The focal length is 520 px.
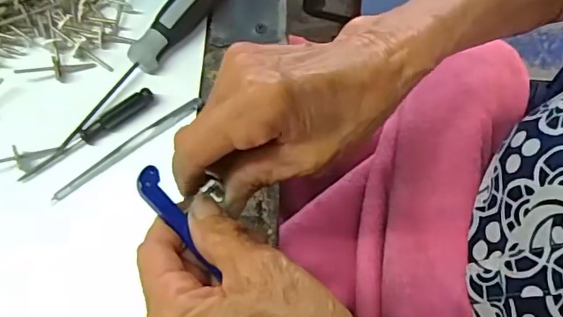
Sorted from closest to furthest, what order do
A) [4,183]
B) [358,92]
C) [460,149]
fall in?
1. [358,92]
2. [4,183]
3. [460,149]

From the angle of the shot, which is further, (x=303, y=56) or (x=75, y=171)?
(x=75, y=171)

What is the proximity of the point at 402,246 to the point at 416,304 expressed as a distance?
35mm

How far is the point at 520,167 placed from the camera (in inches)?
10.87

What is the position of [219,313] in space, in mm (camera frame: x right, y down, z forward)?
(-22, 56, 187)

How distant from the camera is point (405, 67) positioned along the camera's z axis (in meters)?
0.241

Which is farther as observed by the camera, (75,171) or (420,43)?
(75,171)

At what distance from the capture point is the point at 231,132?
21.2 centimetres

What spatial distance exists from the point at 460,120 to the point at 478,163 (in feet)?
0.111

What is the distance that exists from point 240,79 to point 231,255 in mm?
71

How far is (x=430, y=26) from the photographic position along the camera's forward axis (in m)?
0.251

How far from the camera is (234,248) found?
0.679ft

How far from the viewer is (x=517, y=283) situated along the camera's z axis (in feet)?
0.856

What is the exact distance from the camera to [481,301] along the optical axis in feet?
0.942

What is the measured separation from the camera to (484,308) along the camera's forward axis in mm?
285

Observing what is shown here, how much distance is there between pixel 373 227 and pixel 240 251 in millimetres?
160

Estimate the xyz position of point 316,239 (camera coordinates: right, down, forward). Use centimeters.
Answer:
(2.4, 5.5, 35.7)

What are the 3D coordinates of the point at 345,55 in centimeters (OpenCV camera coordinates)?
(2.9, -4.6, 23.5)

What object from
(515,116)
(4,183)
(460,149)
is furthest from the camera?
(515,116)

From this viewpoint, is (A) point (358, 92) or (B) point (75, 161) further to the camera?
(B) point (75, 161)

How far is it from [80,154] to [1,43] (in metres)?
0.103

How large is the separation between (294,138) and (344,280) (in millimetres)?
162

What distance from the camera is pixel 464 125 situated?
350 mm
